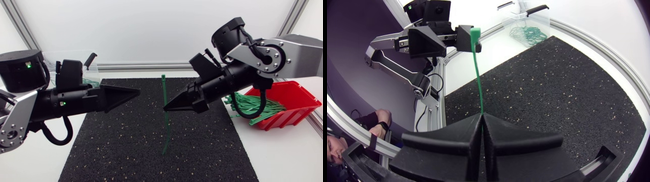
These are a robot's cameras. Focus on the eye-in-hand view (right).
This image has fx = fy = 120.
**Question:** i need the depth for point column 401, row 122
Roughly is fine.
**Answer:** 117 centimeters.

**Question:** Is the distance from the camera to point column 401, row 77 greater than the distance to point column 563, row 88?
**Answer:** Yes.

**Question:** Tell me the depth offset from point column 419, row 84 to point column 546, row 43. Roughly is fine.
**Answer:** 6 centimeters.

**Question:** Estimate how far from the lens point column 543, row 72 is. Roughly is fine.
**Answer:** 35 centimeters.

